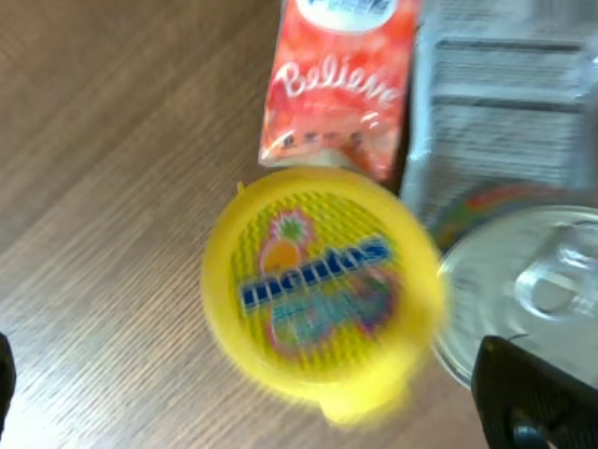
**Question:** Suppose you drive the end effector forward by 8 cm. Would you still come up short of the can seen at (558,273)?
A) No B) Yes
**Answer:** A

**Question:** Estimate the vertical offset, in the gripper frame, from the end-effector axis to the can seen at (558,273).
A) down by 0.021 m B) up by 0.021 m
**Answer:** A

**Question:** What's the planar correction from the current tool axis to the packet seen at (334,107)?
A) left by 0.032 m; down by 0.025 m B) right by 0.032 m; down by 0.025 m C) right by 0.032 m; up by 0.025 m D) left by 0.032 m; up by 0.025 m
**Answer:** C

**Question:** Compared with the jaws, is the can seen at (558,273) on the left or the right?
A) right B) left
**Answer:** A

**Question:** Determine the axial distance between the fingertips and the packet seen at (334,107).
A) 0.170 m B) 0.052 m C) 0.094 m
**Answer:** C

